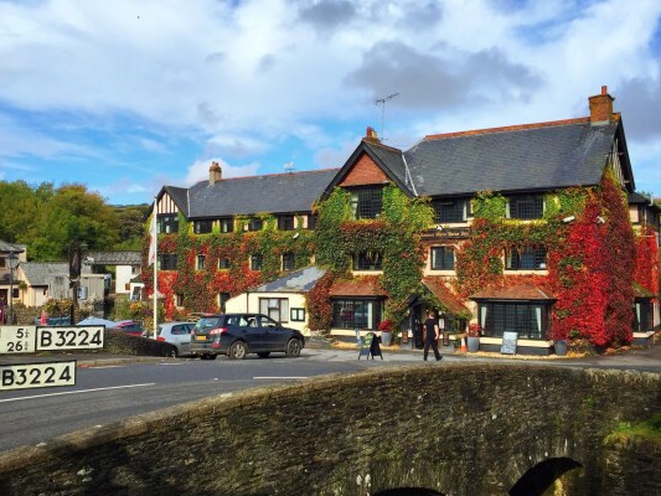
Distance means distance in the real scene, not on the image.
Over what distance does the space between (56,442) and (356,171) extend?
107ft

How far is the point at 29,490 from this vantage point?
722 cm

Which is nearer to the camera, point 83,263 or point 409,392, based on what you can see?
point 409,392

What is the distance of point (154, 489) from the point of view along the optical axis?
8.74 meters

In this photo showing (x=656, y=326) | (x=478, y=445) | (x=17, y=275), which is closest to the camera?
(x=478, y=445)

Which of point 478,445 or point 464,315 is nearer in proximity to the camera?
point 478,445

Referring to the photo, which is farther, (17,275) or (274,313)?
(17,275)

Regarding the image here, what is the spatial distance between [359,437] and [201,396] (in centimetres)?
403

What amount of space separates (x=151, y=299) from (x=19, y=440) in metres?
43.5

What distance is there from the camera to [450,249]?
120 feet

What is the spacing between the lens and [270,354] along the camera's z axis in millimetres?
29695

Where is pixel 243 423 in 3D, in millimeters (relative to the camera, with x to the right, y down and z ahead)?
(-1295, 2616, 10167)

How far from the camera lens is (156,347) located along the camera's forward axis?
28222 mm

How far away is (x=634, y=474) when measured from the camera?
18471mm

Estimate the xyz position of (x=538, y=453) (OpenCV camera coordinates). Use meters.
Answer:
(5.19, 5.12, 17.18)

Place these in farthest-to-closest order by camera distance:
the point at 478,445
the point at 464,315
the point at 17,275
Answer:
the point at 17,275, the point at 464,315, the point at 478,445

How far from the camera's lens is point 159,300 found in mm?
51727

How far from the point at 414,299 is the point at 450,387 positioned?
72.2 ft

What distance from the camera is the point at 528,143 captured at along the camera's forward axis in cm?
3690

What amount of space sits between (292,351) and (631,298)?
19478mm

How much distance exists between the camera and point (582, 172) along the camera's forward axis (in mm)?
33340

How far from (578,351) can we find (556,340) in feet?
3.63

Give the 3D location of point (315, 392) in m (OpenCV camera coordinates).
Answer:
(-0.25, 2.41, 11.43)
